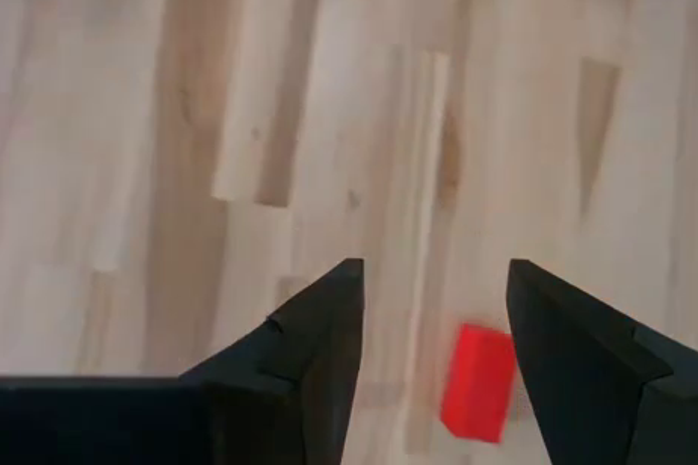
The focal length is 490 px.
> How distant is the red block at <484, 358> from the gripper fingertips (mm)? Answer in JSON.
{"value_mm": 189}
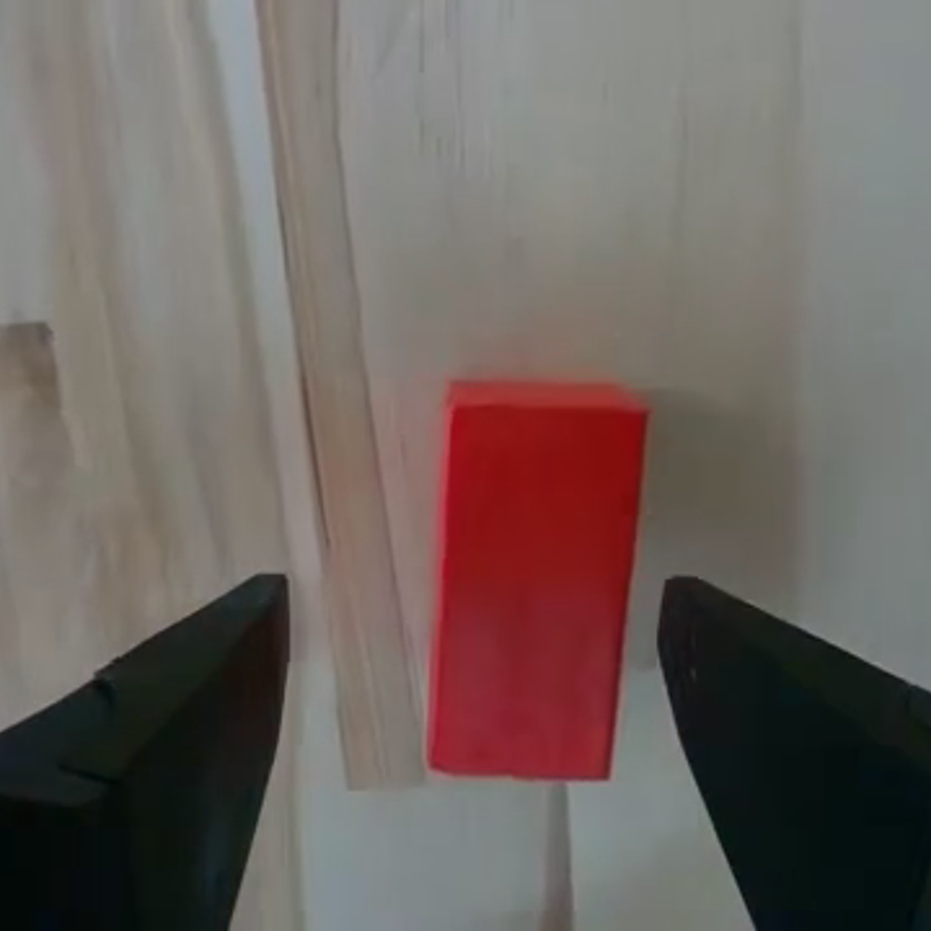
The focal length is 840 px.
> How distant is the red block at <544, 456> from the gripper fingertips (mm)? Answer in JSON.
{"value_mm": 26}
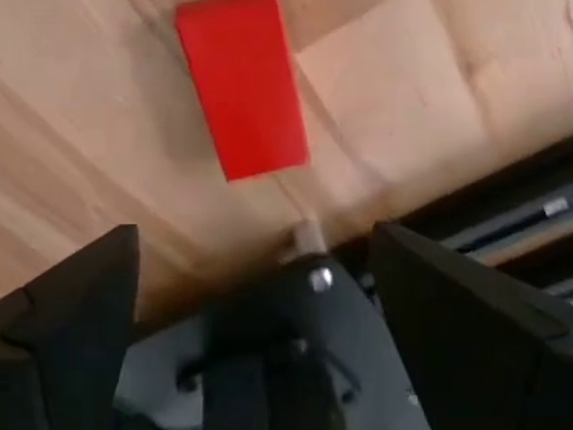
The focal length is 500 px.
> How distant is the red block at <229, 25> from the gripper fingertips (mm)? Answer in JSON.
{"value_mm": 65}
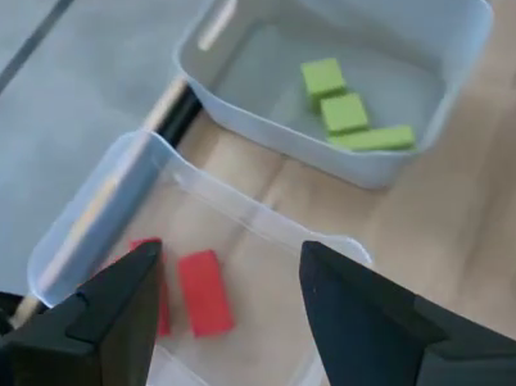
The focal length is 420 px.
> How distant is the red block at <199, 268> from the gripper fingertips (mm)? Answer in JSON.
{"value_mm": 214}
